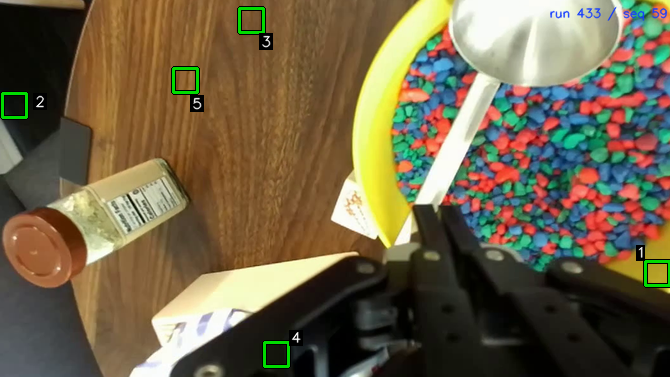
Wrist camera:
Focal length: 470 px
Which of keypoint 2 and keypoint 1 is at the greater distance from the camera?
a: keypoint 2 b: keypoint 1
a
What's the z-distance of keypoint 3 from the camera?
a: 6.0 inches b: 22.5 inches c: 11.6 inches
c
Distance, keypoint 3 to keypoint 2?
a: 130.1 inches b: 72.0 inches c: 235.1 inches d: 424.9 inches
b
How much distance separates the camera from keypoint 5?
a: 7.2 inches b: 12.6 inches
b
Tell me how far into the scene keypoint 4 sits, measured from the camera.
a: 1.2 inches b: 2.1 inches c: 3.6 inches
c
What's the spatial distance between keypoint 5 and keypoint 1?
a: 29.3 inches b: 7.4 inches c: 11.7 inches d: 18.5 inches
c
